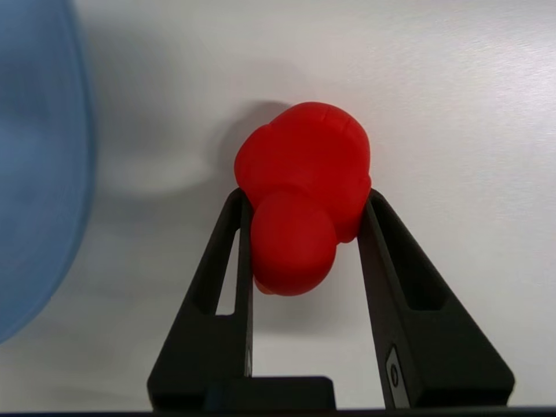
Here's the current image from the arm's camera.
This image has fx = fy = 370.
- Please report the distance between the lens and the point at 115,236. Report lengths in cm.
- 14.5 cm.
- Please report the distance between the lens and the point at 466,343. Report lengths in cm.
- 6.5 cm.
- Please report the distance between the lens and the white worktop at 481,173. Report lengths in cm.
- 12.5 cm.
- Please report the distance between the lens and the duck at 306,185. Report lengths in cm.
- 9.7 cm.
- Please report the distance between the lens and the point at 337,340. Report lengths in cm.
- 15.0 cm.
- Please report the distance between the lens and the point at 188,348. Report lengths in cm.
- 6.7 cm.
